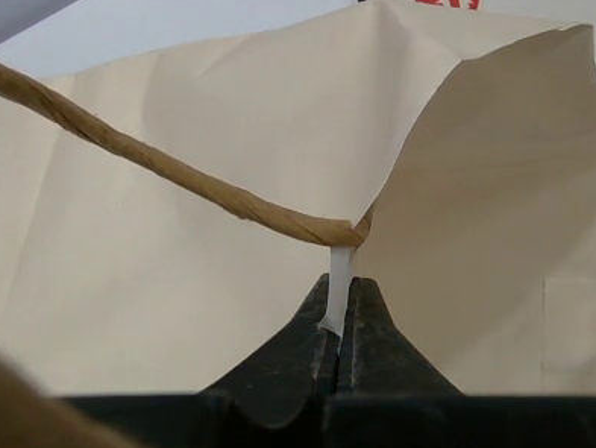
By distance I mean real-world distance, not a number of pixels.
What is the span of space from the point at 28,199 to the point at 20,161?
1.44 inches

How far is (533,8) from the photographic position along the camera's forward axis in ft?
1.301

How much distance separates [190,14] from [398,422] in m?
0.486

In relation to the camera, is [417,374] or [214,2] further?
[214,2]

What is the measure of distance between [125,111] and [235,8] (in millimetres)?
123

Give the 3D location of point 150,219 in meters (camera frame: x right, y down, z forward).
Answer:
(-0.090, -0.003, 0.383)

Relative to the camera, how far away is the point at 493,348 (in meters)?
0.290

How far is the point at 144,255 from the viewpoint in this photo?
0.372 metres

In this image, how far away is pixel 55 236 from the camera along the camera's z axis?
39.7 cm

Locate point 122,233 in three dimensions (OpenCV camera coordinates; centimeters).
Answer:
(-10.8, 0.6, 38.4)

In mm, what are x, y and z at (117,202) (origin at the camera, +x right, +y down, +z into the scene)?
(-114, -14, 396)

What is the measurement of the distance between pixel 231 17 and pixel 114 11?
0.104 metres

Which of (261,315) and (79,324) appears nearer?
(261,315)

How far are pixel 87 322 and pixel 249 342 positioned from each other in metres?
0.102

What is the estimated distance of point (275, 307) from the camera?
12.98 inches

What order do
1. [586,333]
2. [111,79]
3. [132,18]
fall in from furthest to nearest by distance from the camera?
[132,18]
[111,79]
[586,333]

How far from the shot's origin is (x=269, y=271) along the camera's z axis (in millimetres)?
341

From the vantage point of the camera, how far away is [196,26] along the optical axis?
471mm

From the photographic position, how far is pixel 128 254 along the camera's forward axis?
0.376m

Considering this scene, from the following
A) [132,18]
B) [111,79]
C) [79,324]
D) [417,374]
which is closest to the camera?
[417,374]

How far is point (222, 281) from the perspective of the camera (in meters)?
0.350

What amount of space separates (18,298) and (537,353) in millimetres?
306

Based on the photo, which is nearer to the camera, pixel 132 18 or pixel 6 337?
pixel 6 337
